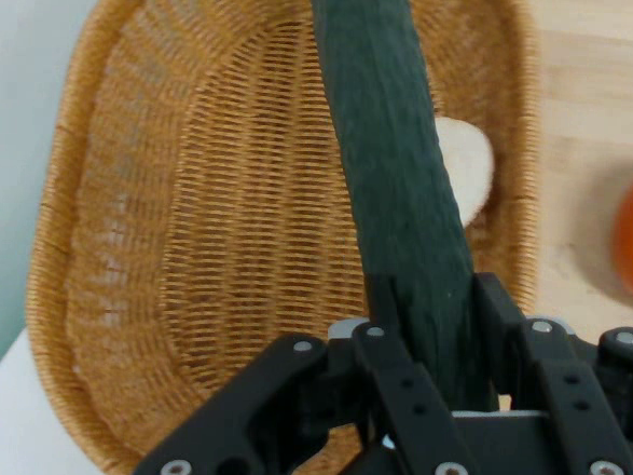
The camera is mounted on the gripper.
**If you stretched a string from the surface at (249, 285) straight to the mushroom near (468, 172), how long would it be? Reply in plain English.**
The mushroom near (468, 172) lies at a distance from the surface at (249, 285) of about 145 millimetres.

**Compute the depth difference, the mushroom near (468, 172) minus the cucumber near (398, 193). Reply in plain English.**
The depth gap between the cucumber near (398, 193) and the farther mushroom near (468, 172) is 158 millimetres.

**Could you work out the distance between the cucumber near (398, 193) and the basket near (200, 249)? Reply in plain English.**
Measured point to point, the cucumber near (398, 193) and the basket near (200, 249) are 238 millimetres apart.

